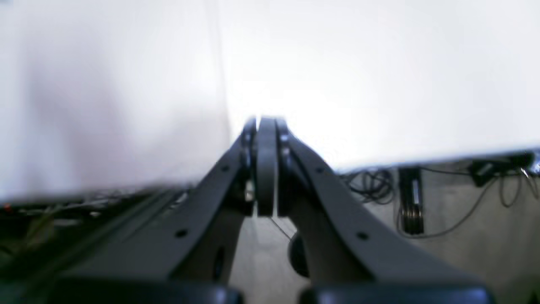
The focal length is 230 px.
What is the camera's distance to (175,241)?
53 millimetres

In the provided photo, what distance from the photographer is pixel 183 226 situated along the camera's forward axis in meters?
0.058

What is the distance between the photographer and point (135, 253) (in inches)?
1.95

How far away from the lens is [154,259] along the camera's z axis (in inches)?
1.90

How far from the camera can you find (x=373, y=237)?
0.055 m
